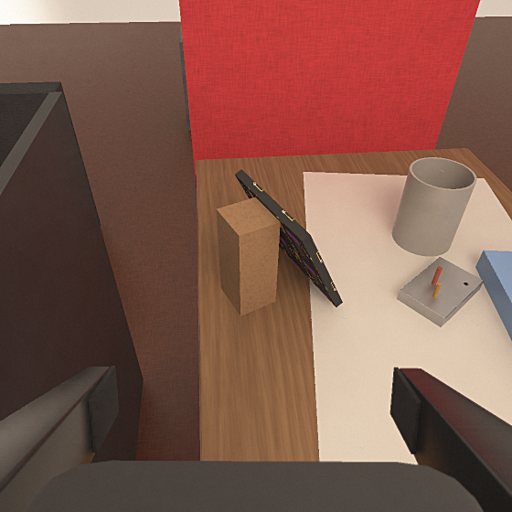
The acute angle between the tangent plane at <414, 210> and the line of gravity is 0°.
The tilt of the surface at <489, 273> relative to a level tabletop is 89°.
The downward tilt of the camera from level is 41°.
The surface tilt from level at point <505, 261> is 0°.
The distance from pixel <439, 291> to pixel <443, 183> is 6.7in.
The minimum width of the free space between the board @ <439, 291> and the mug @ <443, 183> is 0.7in.
